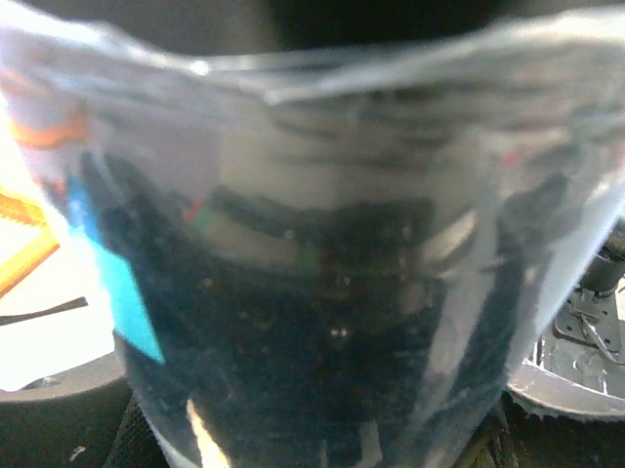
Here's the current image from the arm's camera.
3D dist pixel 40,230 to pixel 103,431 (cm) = 52.4
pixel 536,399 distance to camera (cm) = 6.8
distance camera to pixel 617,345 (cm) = 41.6
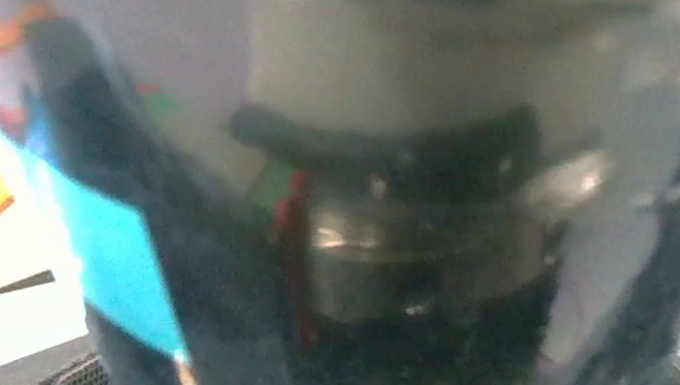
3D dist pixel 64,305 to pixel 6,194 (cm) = 13.5
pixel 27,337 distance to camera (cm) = 41.5
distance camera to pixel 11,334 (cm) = 41.5
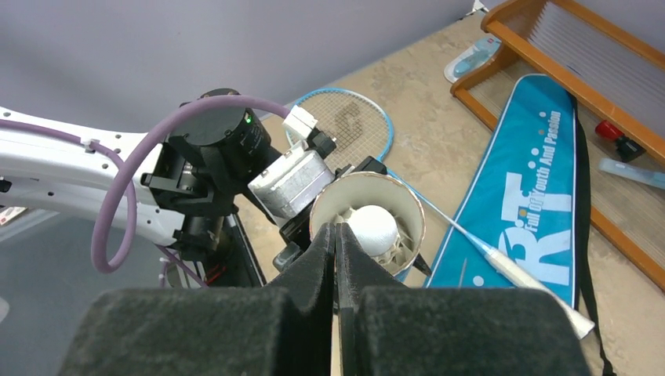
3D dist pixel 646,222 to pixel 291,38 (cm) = 70.5
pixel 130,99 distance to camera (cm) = 62.9
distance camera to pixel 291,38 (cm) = 68.3
